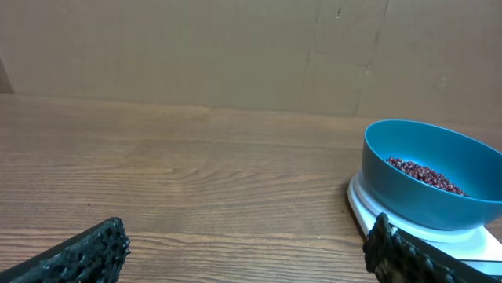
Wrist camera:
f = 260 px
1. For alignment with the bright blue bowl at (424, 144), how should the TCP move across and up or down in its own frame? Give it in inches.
9.9 inches right / 3.7 inches down.
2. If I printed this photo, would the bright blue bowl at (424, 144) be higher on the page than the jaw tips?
Yes.
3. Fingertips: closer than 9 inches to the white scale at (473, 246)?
No.
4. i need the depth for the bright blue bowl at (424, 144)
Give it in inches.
14.5 inches.
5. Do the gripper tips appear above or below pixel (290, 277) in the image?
Above.
